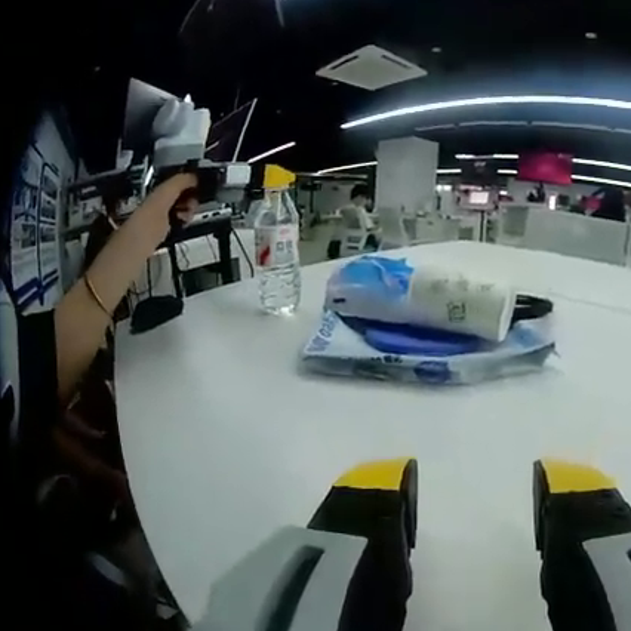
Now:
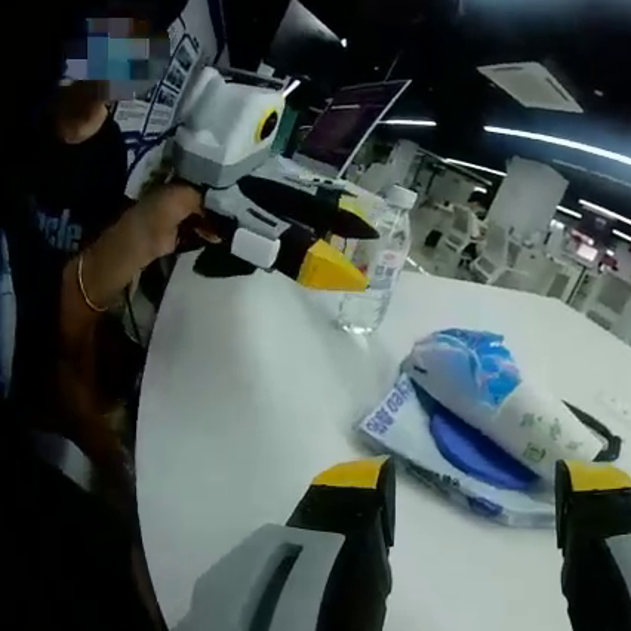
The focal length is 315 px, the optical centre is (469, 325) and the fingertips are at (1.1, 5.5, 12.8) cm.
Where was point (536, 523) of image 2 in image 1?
[491, 373]
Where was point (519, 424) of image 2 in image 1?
[431, 293]
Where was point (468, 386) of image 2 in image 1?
[381, 292]
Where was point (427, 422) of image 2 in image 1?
[361, 336]
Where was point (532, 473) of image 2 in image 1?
[470, 336]
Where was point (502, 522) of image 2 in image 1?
[455, 381]
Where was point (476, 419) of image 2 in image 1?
[399, 314]
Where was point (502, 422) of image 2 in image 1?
[418, 300]
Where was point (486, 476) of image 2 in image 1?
[427, 351]
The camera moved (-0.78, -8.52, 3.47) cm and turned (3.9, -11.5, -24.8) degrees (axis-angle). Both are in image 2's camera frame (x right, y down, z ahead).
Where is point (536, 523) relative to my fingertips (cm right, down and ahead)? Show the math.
In image 1: (491, 373)
Lens distortion: too large to triangulate
Depth ≈ 20.7 cm
Right of the camera ≈ 5.3 cm
Down from the camera ≈ 15.6 cm
Offset = (right, down, depth) - fingertips = (5.3, 15.6, 20.7) - (1.1, 5.5, 12.8) = (4.2, 10.1, 7.9) cm
Would the fingertips close on that exact spot? no
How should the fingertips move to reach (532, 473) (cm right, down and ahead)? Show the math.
In image 1: (470, 336)
Lens distortion: too large to triangulate
Depth ≈ 23.8 cm
Right of the camera ≈ 5.3 cm
Down from the camera ≈ 12.3 cm
Offset = (right, down, depth) - fingertips = (5.3, 12.3, 23.8) - (1.1, 5.5, 12.8) = (4.2, 6.8, 11.0) cm
Would the fingertips close on that exact spot? no
